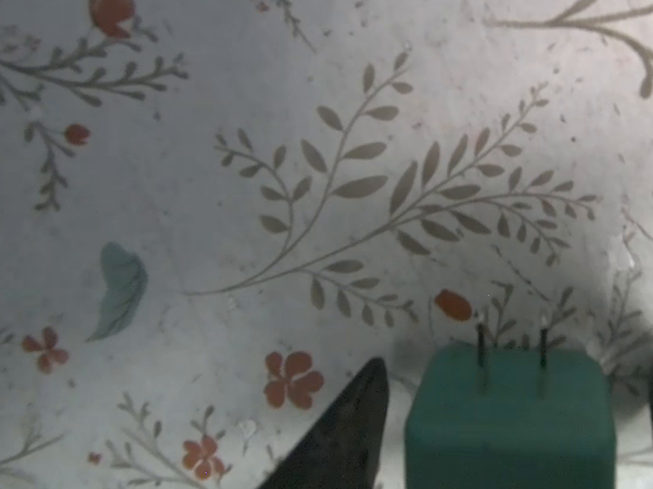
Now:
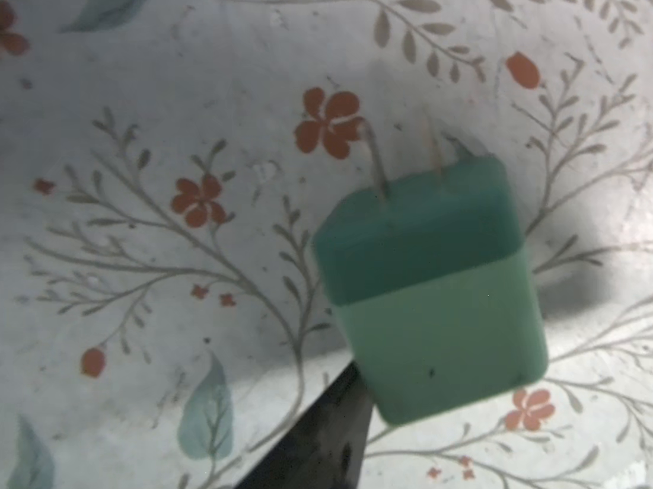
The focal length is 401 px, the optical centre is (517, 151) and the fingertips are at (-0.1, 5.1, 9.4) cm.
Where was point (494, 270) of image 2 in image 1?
out of view
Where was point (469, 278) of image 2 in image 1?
out of view
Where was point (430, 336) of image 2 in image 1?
out of view
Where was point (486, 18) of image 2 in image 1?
[406, 265]
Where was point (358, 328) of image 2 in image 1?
out of view
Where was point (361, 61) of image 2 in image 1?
[305, 323]
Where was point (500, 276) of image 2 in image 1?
out of view
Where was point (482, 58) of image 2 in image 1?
[411, 301]
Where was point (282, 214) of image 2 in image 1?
[268, 461]
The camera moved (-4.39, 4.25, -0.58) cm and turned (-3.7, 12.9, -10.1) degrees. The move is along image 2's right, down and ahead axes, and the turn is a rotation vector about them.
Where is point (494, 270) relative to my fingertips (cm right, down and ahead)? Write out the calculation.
In image 1: out of view, so can't triangulate
Depth ≈ 8.1 cm
Right of the camera ≈ -0.4 cm
Down from the camera ≈ 2.2 cm
Offset = (right, down, depth) - fingertips = (-0.4, 2.2, 8.1) - (-0.1, 5.1, 9.4) = (-0.3, -2.9, -1.3) cm
Would the fingertips close on that exact spot? no
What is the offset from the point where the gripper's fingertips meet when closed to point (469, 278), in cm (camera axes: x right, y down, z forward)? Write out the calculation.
In image 1: out of view, so can't triangulate
Depth ≈ 8.0 cm
Right of the camera = (x - centre x) * depth / focal length = (469 - 517) * 8.0 / 401 = -1.0 cm
Down from the camera = (y - centre y) * depth / focal length = (278 - 151) * 8.0 / 401 = 2.5 cm
Offset = (right, down, depth) - fingertips = (-1.0, 2.5, 8.0) - (-0.1, 5.1, 9.4) = (-0.9, -2.6, -1.4) cm
Would the fingertips close on that exact spot? no
